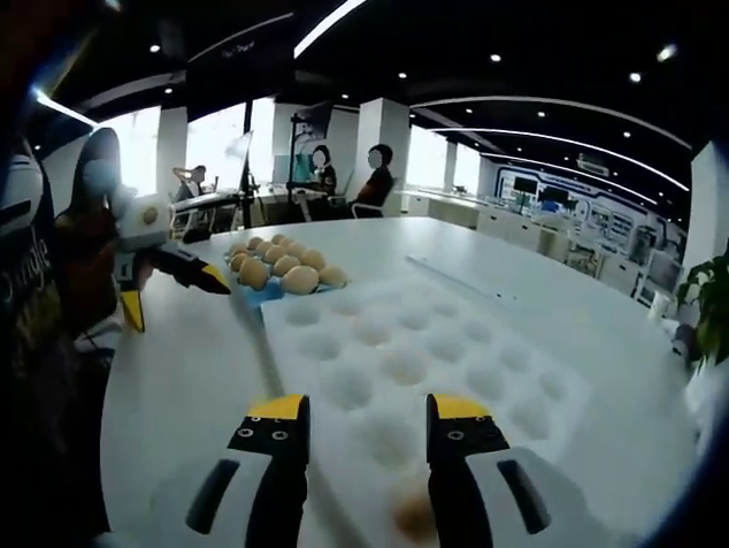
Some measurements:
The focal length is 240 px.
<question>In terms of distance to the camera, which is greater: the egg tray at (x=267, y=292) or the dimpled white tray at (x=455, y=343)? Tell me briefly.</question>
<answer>The egg tray is the more distant one.</answer>
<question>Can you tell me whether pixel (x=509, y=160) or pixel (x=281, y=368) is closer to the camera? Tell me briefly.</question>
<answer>Looks like pixel (x=281, y=368).</answer>
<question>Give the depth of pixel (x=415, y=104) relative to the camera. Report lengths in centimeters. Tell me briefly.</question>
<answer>The depth is 406.8 centimeters.</answer>
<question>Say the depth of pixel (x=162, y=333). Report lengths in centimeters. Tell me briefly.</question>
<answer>That's 22.7 centimeters.</answer>
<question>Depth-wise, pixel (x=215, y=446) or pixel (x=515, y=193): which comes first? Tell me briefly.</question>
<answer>Pixel (x=215, y=446), it seems.</answer>
